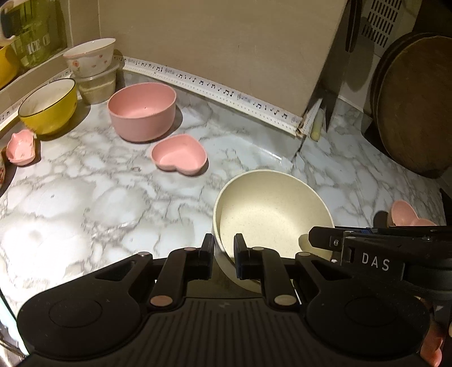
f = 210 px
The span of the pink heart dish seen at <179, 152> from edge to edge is 7.9 centimeters.
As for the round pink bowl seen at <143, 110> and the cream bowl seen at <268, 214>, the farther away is the round pink bowl.
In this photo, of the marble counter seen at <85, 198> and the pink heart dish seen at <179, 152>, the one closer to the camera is the marble counter.
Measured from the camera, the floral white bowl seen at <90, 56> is 26.6 centimeters away.
